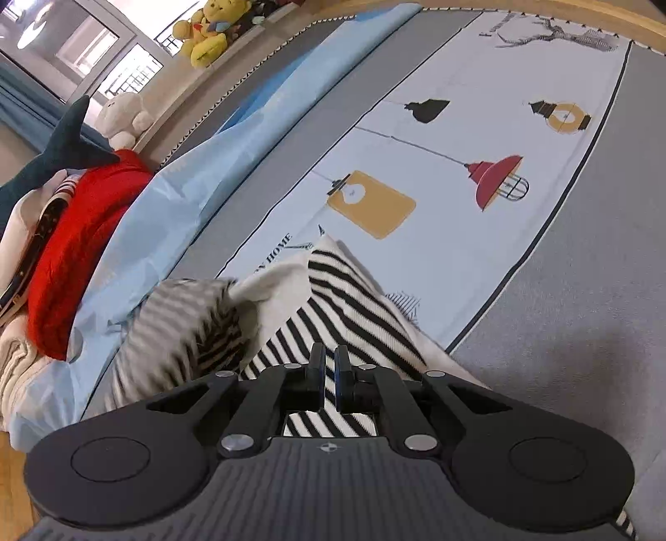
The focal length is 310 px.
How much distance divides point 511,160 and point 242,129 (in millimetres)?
530

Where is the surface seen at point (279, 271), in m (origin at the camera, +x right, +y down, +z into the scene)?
(-0.055, -0.009, 0.334)

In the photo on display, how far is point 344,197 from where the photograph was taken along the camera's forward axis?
0.367 m

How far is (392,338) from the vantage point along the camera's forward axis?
0.247 meters

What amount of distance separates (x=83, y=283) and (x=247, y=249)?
0.477m

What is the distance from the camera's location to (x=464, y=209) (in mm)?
271

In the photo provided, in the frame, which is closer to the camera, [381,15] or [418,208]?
[418,208]

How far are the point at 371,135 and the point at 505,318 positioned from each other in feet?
0.997

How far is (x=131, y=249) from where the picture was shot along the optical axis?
0.549 meters

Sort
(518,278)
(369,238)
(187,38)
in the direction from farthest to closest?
(187,38), (369,238), (518,278)

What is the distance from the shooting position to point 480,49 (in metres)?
0.357

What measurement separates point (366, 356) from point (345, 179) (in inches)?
9.02

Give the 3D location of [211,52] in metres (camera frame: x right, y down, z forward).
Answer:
(-0.418, -0.799, 0.816)

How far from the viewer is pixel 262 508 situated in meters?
0.039

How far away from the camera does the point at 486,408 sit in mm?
71

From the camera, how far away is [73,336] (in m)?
0.590

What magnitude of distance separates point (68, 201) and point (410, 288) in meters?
0.819

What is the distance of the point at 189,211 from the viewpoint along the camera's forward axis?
53.0 cm

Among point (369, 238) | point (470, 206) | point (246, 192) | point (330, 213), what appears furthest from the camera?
point (246, 192)

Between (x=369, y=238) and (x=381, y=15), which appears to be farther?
(x=381, y=15)

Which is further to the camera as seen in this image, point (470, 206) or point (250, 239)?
point (250, 239)

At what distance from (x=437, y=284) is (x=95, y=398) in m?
0.797

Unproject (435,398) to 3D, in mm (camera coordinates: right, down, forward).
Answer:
(28, 32, 77)
